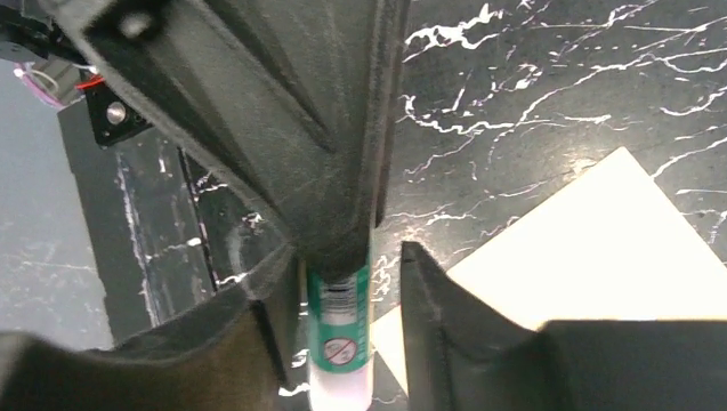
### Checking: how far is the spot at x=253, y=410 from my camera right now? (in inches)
3.6 inches

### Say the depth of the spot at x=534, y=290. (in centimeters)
33.1 centimeters

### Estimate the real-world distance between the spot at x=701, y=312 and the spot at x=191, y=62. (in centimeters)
32.8 centimeters

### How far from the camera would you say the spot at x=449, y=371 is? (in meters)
0.063 meters

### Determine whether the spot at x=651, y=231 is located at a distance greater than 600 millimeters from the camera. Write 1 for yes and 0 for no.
0

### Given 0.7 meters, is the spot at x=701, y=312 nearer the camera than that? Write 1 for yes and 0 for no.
1

